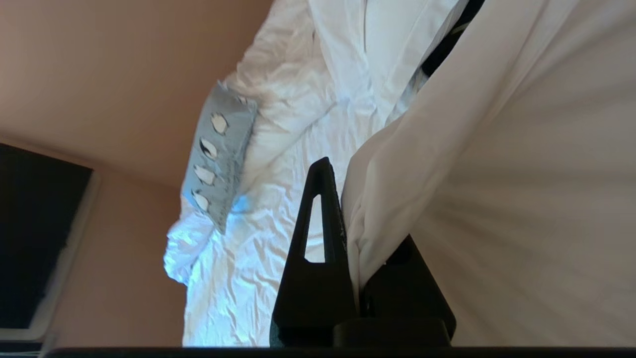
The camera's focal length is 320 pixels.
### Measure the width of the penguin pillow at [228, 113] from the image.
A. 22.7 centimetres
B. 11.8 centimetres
A.

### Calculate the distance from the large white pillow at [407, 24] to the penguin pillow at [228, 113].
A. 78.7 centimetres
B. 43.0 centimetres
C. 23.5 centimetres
A.

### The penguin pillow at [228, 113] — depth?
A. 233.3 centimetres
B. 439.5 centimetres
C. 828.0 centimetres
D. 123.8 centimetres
D.

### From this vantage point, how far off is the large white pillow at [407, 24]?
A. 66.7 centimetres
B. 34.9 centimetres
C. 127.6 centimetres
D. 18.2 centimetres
A.

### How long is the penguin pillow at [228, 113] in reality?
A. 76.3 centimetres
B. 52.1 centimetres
B.

